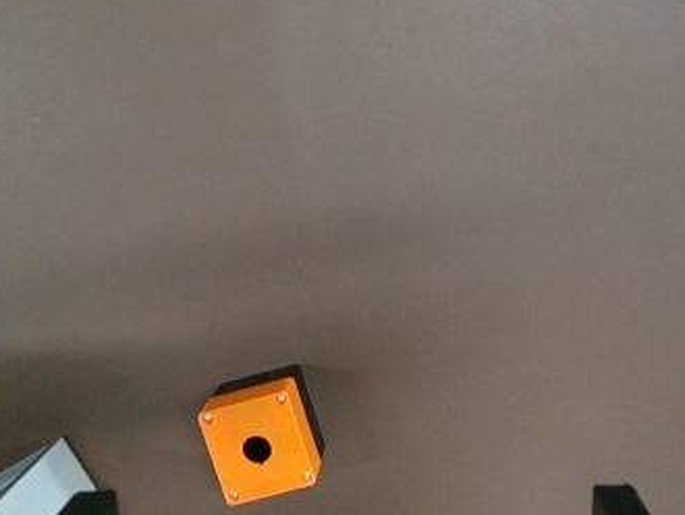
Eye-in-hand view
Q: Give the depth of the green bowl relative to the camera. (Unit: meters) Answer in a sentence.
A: I don't see any green bowl in this image.
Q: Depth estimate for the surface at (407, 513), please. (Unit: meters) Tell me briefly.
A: Maybe 0.689 m.
